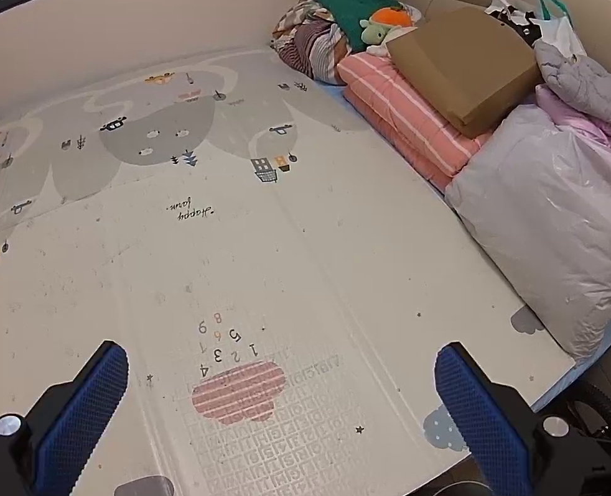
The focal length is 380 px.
Is the gap between the camera and pixel [15, 316] smaller than 60 inches? (Y/N)
Answer:
Y
I need to know: is pixel [364, 477] nearer the camera than pixel [253, 89] is? (Y/N)
Answer:
Y
What's the depth of pixel [373, 261] in this frame? Report lengths in inches.
Answer:
Measured from the camera, pixel [373, 261] is 31.6 inches away.
